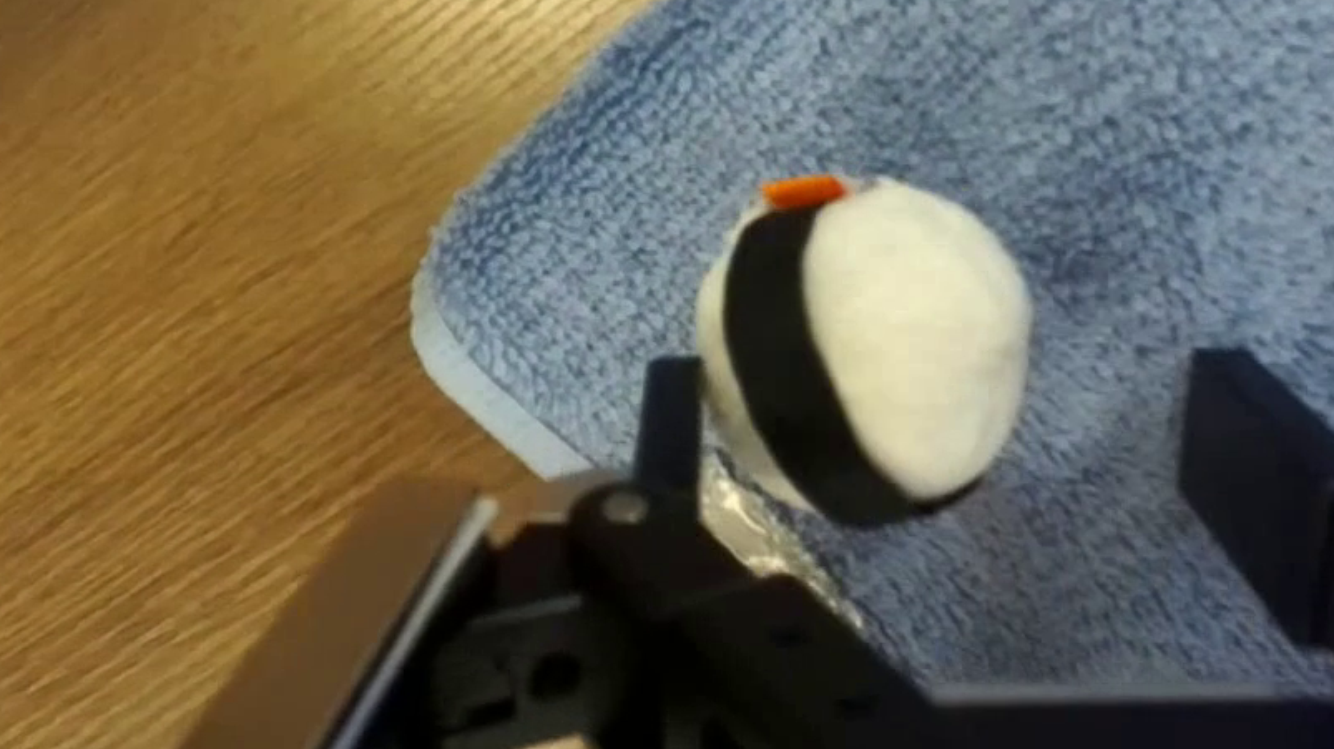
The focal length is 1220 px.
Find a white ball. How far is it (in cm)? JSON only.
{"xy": [924, 334], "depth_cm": 14.5}
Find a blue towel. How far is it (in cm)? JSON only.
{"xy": [1181, 52], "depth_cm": 16.4}
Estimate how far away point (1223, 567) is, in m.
0.175
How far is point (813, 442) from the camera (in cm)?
14.6
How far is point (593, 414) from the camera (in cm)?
19.1
